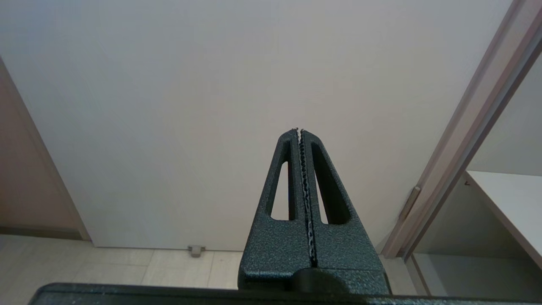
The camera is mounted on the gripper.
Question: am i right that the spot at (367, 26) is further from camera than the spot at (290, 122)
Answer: No.

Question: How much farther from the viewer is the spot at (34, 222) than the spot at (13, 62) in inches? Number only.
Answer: 14.3

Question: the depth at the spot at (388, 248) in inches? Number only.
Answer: 33.5

